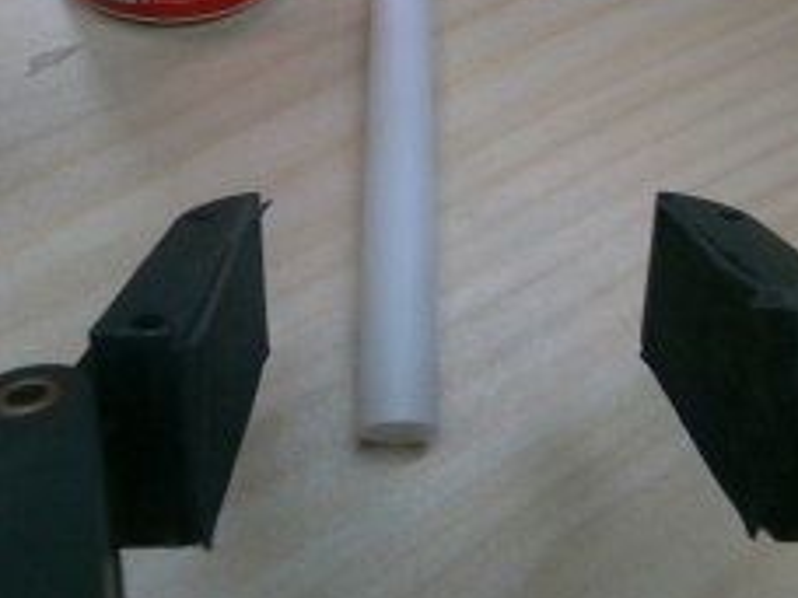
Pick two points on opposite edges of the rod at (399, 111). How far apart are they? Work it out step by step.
Real size ≈ 1.2 cm
Endpoints: (369, 111), (432, 111)
Size in pixels = 432 - 369 = 63 px
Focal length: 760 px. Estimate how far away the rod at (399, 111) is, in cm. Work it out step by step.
Distance from the camera = focal length · real size / size in pixels = 760 · 1.2 / 63 = 14.5 cm
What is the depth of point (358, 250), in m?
0.134
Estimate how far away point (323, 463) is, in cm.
11.5
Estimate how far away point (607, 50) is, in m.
0.165
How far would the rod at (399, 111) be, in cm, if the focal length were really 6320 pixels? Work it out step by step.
Distance from the camera = focal length · real size / size in pixels = 6320 · 1.2 / 63 = 120.4 cm
